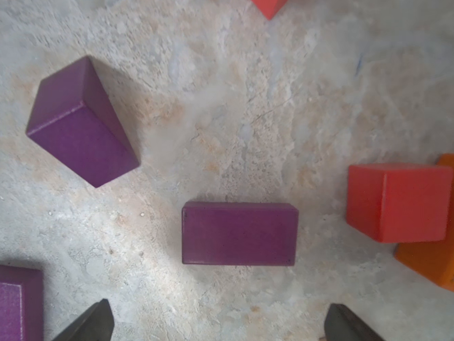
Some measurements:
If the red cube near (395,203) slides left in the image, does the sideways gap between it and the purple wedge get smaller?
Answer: yes
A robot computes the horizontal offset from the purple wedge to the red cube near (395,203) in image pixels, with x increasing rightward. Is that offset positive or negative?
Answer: positive
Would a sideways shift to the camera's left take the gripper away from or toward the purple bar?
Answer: toward
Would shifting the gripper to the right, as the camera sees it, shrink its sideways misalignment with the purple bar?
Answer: no
